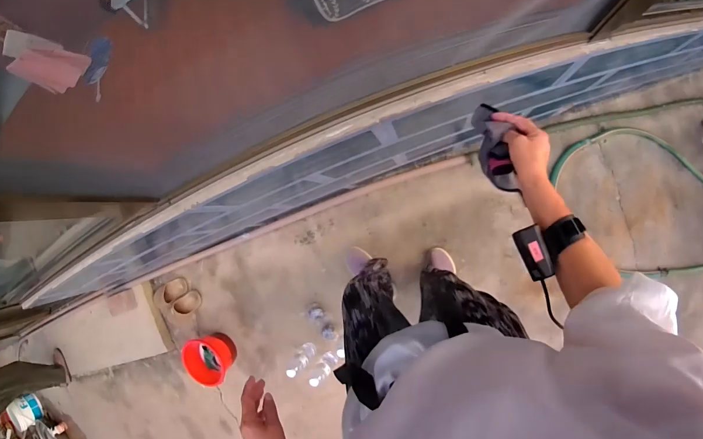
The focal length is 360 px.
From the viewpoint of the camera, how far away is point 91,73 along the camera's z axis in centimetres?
139.4

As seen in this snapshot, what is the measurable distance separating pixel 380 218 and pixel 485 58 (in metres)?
0.878

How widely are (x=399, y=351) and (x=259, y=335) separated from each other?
114.1 centimetres

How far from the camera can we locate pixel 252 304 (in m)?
1.447

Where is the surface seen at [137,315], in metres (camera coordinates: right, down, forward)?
(-1.087, 0.468, 1.526)

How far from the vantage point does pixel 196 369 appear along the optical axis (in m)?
1.419

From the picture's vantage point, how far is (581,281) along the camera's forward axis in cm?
37.1

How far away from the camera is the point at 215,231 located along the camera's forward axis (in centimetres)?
133.6

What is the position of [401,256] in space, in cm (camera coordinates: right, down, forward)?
(18.6, 13.9, 132.9)

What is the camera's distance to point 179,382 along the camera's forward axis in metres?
1.542

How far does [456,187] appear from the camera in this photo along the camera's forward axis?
125.3cm

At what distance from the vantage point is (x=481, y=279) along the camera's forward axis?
1.293 meters

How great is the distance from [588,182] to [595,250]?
3.198 ft

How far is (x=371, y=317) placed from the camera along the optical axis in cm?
72.4

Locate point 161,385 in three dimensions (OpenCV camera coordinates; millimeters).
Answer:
(-1026, 853, 1557)

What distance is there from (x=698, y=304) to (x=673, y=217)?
436mm

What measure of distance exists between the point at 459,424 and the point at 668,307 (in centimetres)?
25.2
